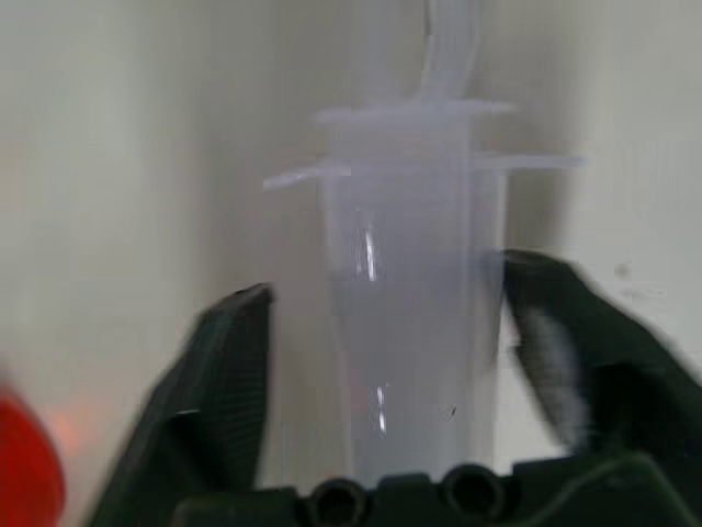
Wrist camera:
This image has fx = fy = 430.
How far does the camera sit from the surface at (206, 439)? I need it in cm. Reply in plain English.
The surface at (206, 439) appears at a camera distance of 6.6cm.
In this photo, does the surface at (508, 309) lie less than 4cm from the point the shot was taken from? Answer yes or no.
no
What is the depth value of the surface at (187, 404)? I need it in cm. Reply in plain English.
The surface at (187, 404) lies at roughly 6.4cm from the camera.
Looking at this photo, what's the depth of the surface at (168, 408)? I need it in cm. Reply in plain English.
In camera coordinates, the surface at (168, 408) has a depth of 6.4cm.
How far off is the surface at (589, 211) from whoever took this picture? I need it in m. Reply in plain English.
The distance from the camera to the surface at (589, 211) is 0.102m.
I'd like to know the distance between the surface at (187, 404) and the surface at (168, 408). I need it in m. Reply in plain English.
The surface at (187, 404) and the surface at (168, 408) sit about 0.003m from each other.
